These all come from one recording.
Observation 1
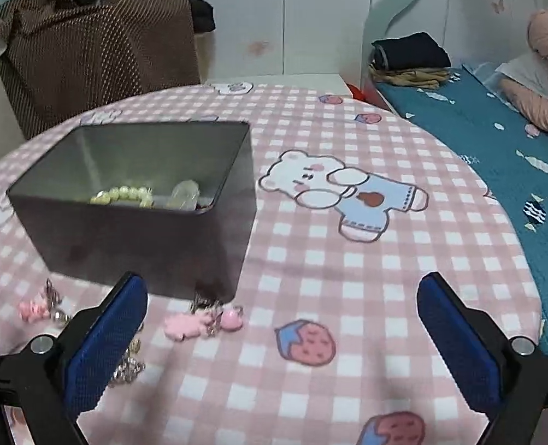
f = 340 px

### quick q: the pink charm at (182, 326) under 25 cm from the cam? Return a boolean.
True

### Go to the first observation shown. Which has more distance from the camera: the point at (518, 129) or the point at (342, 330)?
The point at (518, 129), I'd say.

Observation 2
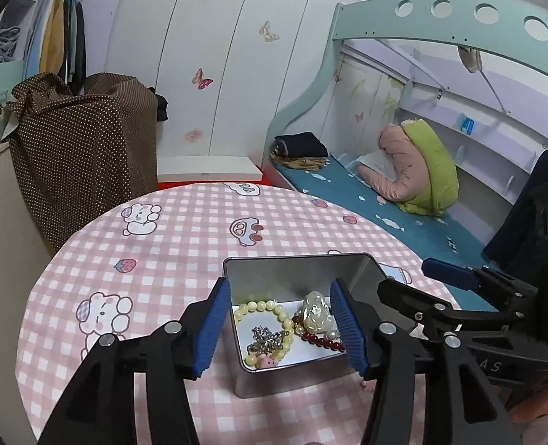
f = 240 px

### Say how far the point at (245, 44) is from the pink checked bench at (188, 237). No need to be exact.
Estimated: 134 cm.

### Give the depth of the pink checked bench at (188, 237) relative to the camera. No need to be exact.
I'd estimate 29 cm.

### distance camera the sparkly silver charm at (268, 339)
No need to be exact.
19 cm or so.

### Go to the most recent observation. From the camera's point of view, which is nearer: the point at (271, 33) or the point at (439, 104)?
The point at (271, 33) is nearer.

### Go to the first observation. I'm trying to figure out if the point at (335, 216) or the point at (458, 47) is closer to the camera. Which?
The closer one is the point at (335, 216).

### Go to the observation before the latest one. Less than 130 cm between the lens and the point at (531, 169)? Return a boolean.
True

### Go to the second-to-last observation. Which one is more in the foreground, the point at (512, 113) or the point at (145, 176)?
It's the point at (145, 176).

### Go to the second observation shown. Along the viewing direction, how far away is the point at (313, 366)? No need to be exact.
It's roughly 12 cm from the lens.

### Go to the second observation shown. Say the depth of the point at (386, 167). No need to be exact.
I'd say 136 cm.

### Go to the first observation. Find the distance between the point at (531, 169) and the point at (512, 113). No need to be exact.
Close to 44 cm.

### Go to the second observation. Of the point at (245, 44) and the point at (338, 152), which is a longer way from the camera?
Probably the point at (338, 152).

